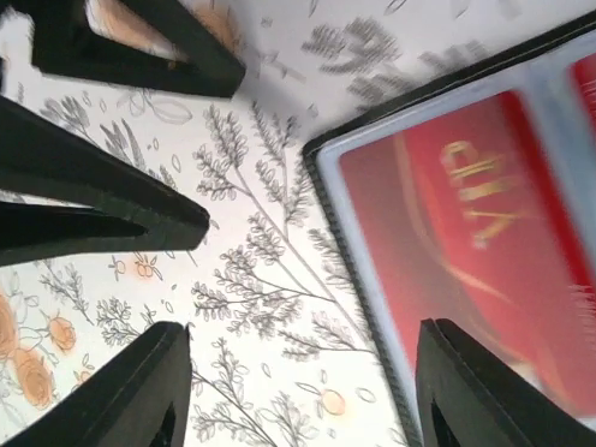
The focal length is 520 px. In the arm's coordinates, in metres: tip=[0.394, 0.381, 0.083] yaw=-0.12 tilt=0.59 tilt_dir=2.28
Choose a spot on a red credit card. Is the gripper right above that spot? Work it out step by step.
Red credit card: at (478, 257)
Spot straight below the gripper: (403, 270)
Gap right in the image ~ 0.020 m
Gap up in the image ~ 0.005 m
Image right, in the arm's axes = (cos(yaw), sin(yaw)) = (cos(-0.12), sin(-0.12)) = (0.993, -0.120)
Image up, in the arm's axes = (-sin(yaw), cos(yaw)) = (0.120, 0.993)
Move = gap right * image right + gap up * image up = 0.020 * (0.993, -0.120) + 0.005 * (0.120, 0.993) = (0.020, 0.003) m
Target = tip + move = (0.394, 0.381) + (0.020, 0.003) = (0.414, 0.384) m
Length of the move = sqrt(0.020**2 + 0.003**2) = 0.02022 m
Lined up (within 0.02 m)? 0.02022 >= 0.02, so no
